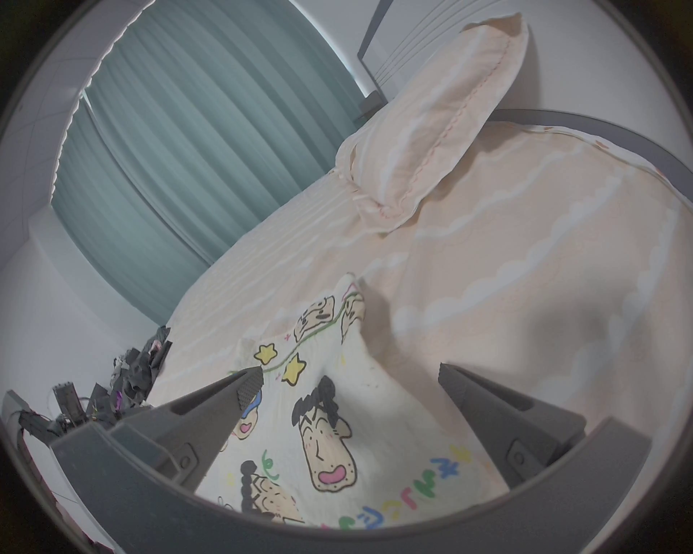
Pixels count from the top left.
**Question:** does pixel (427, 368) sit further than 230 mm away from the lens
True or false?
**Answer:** False.

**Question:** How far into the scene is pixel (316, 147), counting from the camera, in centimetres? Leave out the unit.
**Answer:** 110.2

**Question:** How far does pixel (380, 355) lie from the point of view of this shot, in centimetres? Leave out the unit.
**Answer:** 11.3

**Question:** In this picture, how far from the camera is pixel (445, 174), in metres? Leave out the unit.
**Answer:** 0.186

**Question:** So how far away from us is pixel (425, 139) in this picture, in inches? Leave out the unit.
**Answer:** 7.5

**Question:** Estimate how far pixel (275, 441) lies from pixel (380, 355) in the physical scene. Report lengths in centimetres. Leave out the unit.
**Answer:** 10.0

